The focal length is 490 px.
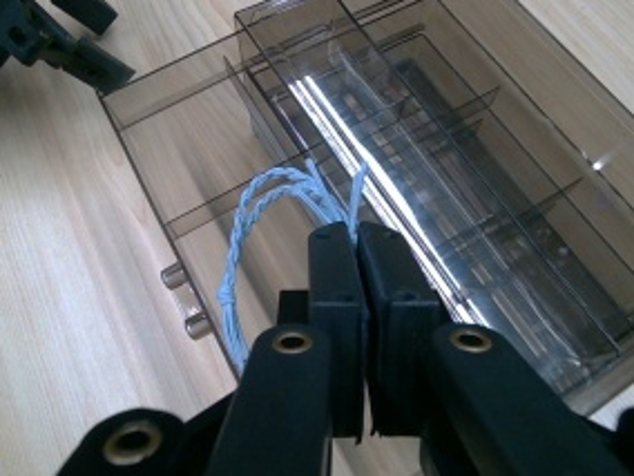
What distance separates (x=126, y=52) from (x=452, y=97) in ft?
0.796

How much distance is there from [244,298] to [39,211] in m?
0.148

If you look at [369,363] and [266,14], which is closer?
[369,363]

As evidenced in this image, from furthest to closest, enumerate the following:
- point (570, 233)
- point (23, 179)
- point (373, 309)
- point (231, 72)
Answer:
point (23, 179)
point (570, 233)
point (231, 72)
point (373, 309)

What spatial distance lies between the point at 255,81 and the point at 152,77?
0.055 m

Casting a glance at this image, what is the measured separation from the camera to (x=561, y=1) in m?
0.389

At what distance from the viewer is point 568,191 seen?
0.914ft

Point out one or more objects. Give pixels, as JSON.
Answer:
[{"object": "cord", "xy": [233, 262]}]

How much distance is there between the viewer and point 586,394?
0.573ft

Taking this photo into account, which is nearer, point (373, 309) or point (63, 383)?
point (373, 309)

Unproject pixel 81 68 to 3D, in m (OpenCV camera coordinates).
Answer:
(-0.142, -0.102, 0.287)

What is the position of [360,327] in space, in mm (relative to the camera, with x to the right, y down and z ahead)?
(7, 14, 78)

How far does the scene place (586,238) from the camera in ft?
0.931

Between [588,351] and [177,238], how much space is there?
0.587ft

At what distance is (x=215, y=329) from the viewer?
19.7 cm

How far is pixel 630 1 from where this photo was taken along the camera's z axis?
39.1 cm

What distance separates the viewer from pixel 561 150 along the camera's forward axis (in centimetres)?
27.3

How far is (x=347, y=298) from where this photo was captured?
3.12 inches
